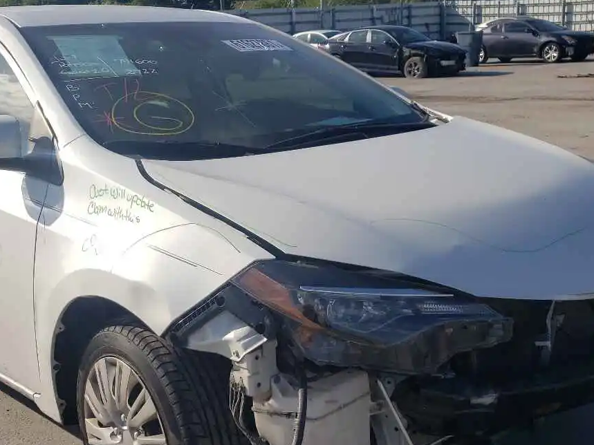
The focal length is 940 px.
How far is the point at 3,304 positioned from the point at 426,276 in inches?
65.6

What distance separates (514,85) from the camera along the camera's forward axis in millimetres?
22079

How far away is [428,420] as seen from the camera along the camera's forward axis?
8.48 feet

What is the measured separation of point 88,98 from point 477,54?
28.6m

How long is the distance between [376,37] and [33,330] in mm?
24860

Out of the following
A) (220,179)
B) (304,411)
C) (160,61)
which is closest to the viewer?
(304,411)

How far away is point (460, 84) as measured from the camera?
23.7m

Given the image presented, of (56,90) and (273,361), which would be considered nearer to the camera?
(273,361)

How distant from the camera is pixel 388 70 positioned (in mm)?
27580

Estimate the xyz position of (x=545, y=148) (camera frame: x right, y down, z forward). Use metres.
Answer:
(0.98, -0.29, 3.84)

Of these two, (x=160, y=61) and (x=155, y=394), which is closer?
(x=155, y=394)

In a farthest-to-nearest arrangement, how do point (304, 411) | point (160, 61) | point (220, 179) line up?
1. point (160, 61)
2. point (220, 179)
3. point (304, 411)

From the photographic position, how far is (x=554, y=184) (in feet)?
10.8

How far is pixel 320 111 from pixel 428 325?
1.60m

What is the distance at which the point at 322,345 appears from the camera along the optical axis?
246 cm

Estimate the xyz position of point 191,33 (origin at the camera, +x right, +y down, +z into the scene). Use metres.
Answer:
(-0.46, -0.83, 4.14)

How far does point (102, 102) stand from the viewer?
11.3 ft

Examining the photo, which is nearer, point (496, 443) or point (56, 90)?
point (496, 443)

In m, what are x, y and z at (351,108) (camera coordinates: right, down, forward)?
(0.23, -0.48, 4.05)

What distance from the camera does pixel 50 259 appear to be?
312 centimetres

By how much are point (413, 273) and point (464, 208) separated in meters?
0.42

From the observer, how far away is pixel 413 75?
26.8 meters

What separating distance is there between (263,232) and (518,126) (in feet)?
37.8
